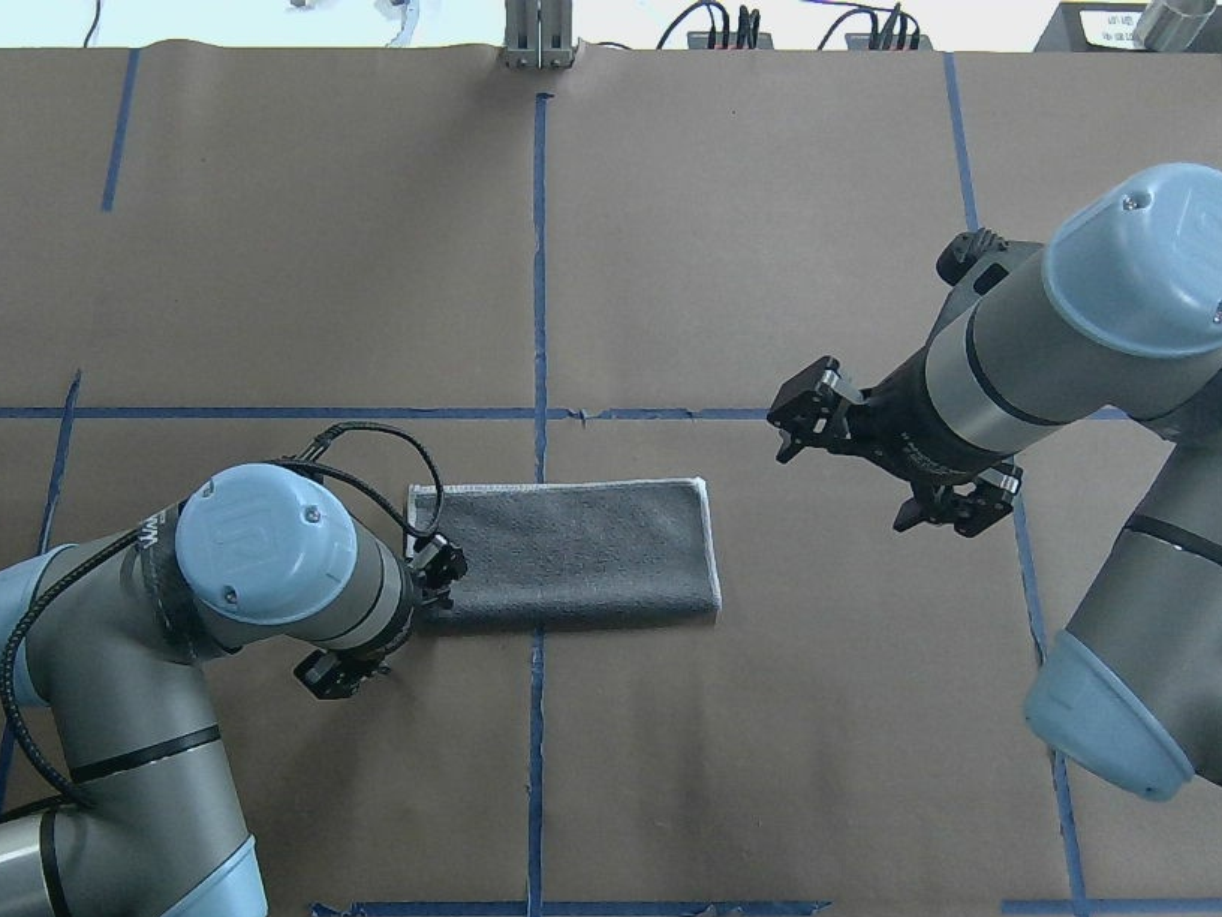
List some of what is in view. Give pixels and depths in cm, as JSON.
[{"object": "metal cup", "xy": [1165, 26], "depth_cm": 107.8}, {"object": "aluminium frame post", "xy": [538, 33], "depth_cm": 99.2}]
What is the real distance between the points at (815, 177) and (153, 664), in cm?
75.5
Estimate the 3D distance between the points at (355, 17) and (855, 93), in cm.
57.4
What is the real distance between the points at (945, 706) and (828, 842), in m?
0.14
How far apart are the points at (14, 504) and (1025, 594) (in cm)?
82.7
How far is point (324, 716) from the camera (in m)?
0.80
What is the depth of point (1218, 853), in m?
0.77
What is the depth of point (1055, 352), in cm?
44.8
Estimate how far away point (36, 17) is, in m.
1.20
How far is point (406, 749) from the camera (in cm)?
79.5
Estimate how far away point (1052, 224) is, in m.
0.97
